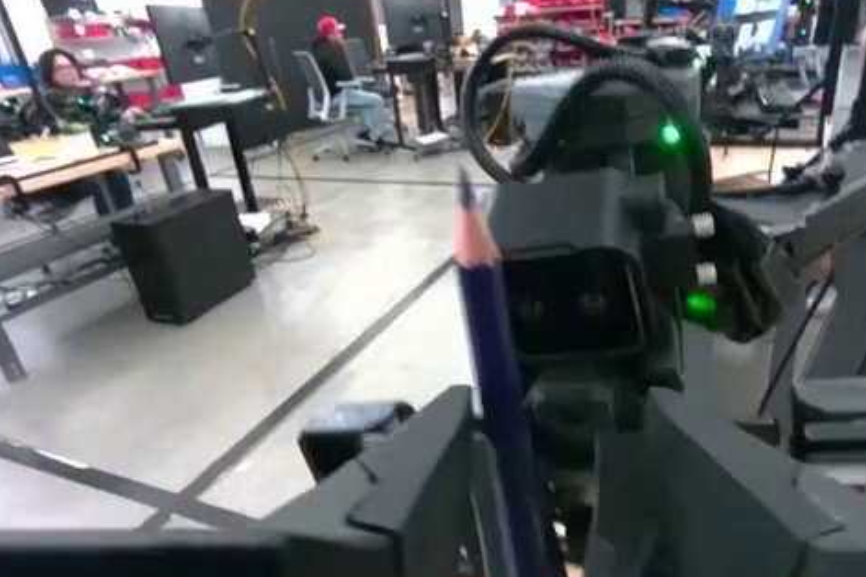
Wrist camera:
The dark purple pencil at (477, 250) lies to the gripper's left.
